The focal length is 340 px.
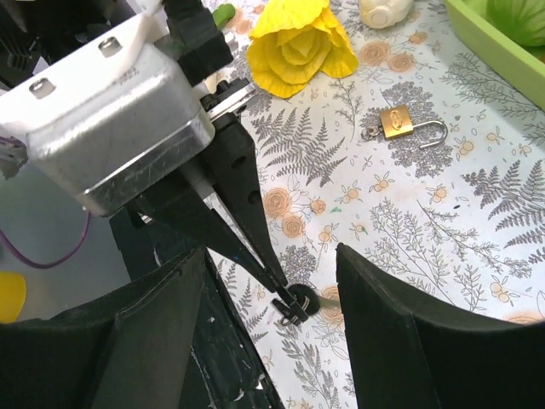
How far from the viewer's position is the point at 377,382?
0.089 m

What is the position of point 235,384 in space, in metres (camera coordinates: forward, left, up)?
(0.385, 0.043, -0.204)

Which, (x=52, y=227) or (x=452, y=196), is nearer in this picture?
(x=452, y=196)

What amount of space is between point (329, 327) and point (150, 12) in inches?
13.38

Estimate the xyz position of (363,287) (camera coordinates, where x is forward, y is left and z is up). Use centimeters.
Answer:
(10.3, -2.8, -2.5)

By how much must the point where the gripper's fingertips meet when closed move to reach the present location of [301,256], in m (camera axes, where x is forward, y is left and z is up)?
(0.248, -0.036, -0.038)

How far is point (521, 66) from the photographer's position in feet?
0.971

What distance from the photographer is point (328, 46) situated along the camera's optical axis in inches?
17.58

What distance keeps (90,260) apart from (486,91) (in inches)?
23.70

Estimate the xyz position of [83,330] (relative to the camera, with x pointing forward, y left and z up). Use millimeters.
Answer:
(55, 31, -20)

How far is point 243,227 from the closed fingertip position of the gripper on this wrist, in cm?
3.7

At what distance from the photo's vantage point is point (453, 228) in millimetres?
341

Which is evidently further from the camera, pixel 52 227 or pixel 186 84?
pixel 52 227

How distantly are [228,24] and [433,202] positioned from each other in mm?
458

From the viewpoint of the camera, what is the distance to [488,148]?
350 mm

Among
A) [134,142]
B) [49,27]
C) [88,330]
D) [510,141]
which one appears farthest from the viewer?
[510,141]

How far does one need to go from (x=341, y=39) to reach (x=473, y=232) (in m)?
0.269

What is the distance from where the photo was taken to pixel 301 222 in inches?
16.16

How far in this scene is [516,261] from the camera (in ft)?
1.019

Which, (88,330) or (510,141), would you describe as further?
(510,141)

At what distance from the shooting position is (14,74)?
17.6 cm

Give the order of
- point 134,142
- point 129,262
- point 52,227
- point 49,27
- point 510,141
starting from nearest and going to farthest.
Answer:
point 134,142, point 49,27, point 510,141, point 129,262, point 52,227

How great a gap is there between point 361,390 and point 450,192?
303mm

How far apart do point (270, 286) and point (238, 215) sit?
6.2cm

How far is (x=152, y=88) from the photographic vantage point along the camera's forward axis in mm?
77

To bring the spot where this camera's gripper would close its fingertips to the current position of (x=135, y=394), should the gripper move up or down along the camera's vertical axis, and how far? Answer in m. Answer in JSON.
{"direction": "down", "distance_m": 0.024}

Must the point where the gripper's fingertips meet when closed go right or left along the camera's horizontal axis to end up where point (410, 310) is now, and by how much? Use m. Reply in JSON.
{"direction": "right", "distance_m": 0.033}
